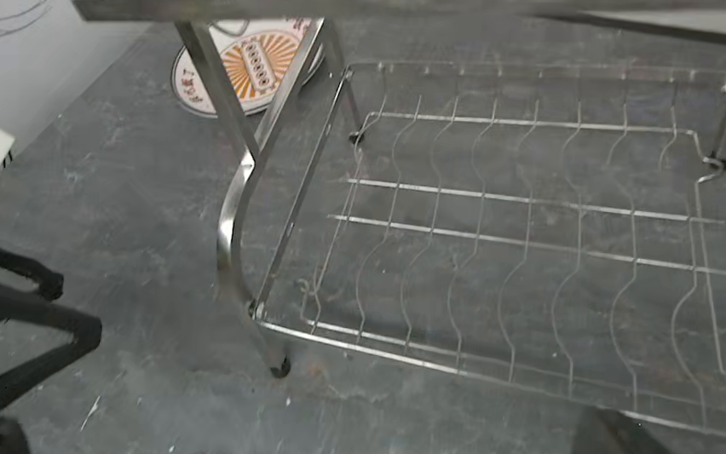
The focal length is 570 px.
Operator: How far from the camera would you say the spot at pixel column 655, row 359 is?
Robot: 16.8 in.
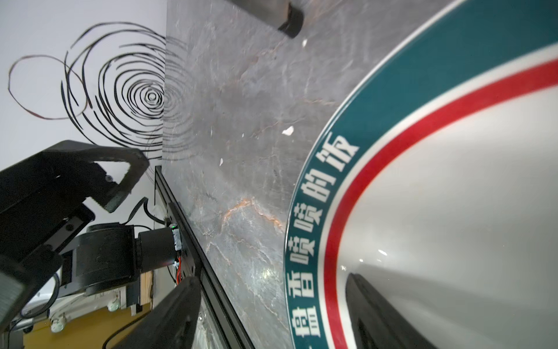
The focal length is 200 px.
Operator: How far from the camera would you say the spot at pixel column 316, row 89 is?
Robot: 4.8 in.
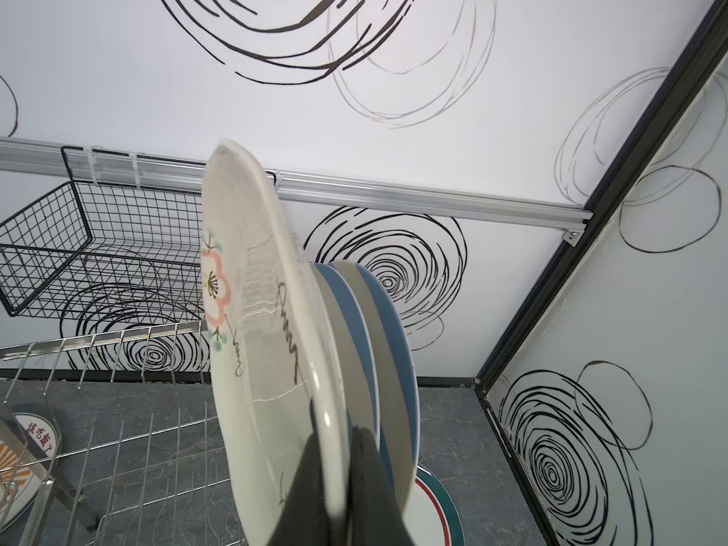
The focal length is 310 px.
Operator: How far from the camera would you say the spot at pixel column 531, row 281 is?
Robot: 25.2 in.
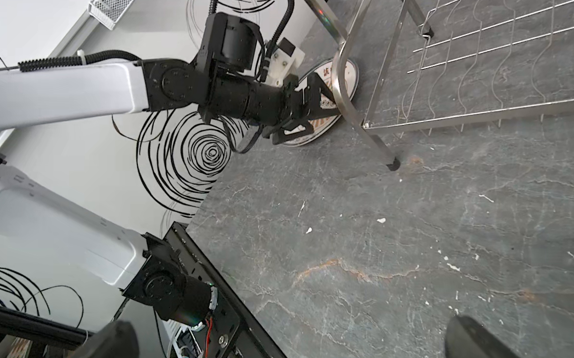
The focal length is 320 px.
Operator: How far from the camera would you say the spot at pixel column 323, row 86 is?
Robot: 18.6 in.
